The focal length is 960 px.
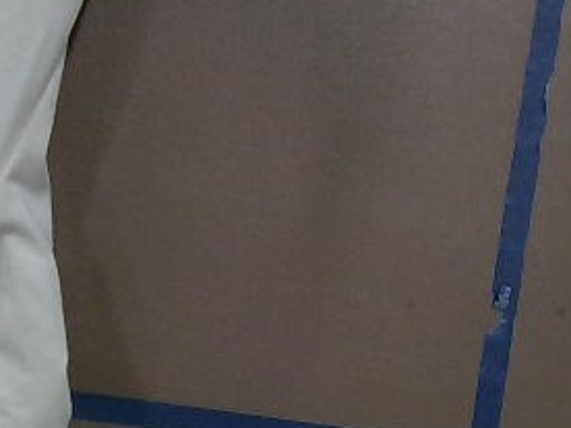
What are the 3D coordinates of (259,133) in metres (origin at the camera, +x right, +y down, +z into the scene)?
(-0.009, -0.028, 0.346)

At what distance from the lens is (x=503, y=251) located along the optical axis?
0.345m

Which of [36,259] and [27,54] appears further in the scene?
[27,54]

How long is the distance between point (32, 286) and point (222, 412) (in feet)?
0.262

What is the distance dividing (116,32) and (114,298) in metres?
0.095

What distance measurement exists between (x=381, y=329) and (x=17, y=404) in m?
0.129

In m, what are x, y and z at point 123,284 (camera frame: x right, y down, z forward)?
(-0.058, 0.025, 0.340)

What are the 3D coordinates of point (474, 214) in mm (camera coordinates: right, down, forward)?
(68, 0, 346)

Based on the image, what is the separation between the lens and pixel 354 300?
0.342 metres

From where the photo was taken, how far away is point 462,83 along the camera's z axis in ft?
1.147

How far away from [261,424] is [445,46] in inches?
5.93

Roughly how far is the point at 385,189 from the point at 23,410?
14.7 centimetres

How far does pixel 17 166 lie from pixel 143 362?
8.1 cm

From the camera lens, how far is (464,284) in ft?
1.127

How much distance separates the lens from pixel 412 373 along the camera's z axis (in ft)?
1.116

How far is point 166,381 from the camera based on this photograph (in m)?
0.337

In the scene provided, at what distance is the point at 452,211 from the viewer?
0.346 m

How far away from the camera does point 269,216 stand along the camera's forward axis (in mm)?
343

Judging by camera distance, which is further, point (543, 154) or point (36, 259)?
point (543, 154)

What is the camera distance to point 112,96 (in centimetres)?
34.6

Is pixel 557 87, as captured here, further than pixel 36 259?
Yes
